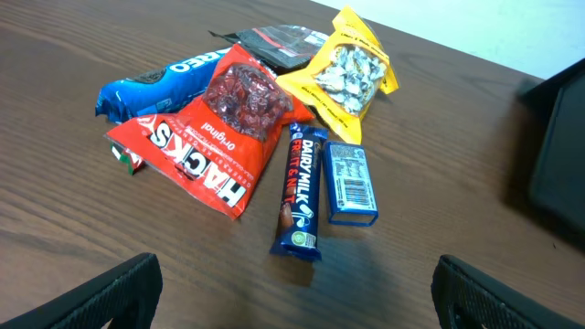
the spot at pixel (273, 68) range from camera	32 cm
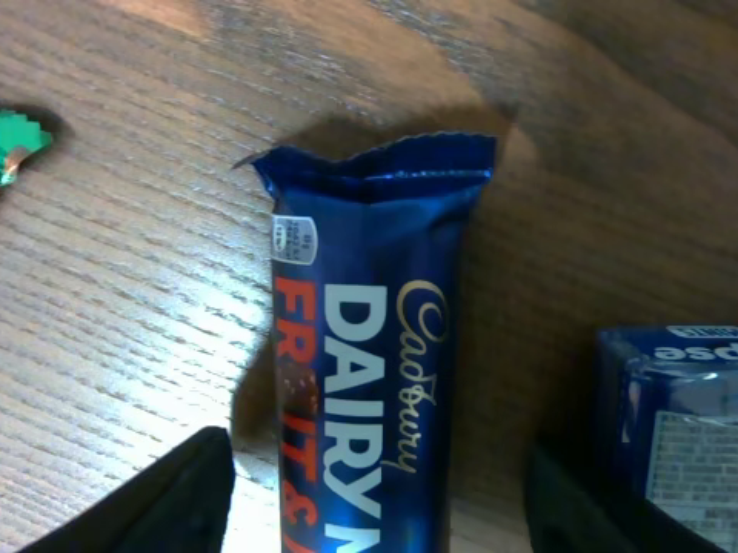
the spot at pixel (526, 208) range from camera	9 cm
